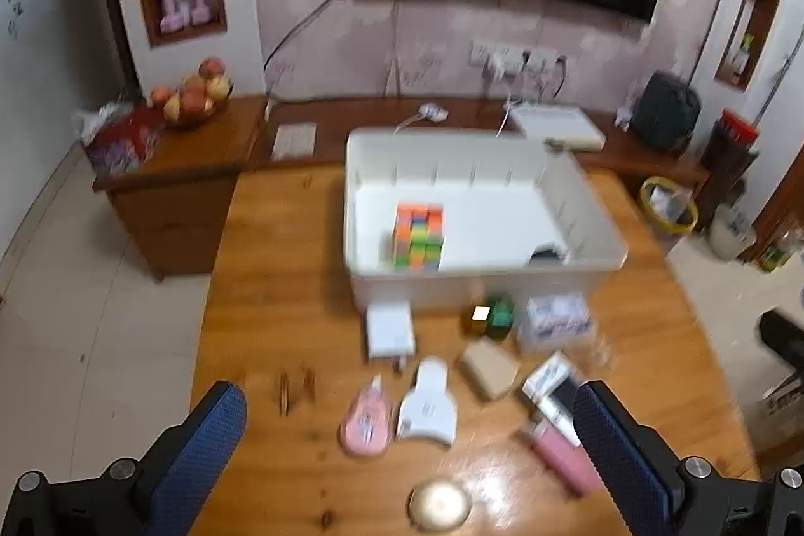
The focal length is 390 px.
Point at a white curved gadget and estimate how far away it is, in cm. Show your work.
Position in the image: (428, 413)
Edge pixels: (406, 395), (455, 404)
Apparent span = sqrt((455 - 406)^2 + (404 - 395)^2) = 50 px
True span ≈ 4.7 cm
Distance = focal length * true span / apparent span = 390 * 4.7 / 50 = 36.7 cm
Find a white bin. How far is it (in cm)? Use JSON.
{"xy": [512, 198], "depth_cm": 56.2}
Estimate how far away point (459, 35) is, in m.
1.154
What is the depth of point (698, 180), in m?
1.242
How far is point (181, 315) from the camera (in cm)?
112.7
